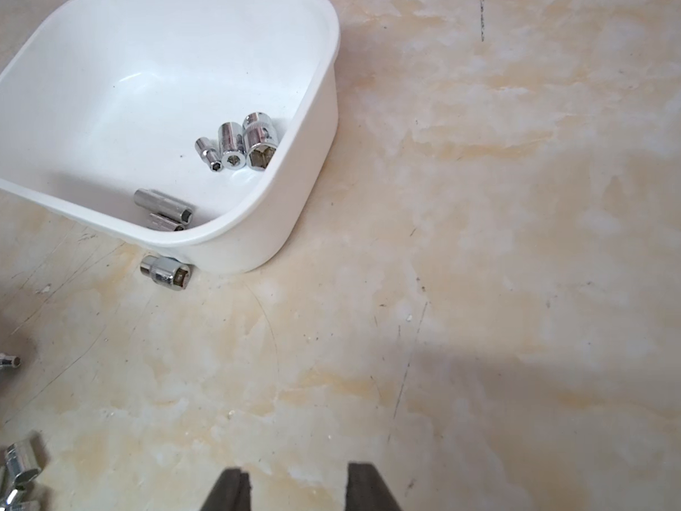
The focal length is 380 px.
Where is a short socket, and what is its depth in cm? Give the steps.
Position in the image: (231, 136)
Edge pixels: (230, 122), (233, 169)
Size in pixels = sqrt((233 - 230)^2 + (169 - 122)^2) = 47 px
Physical size ≈ 3.1 cm
Depth = focal length * physical size / size in pixels = 380 * 3.1 / 47 = 25.1 cm
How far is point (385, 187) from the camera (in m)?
0.231
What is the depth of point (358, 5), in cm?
30.2
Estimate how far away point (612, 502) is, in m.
0.150
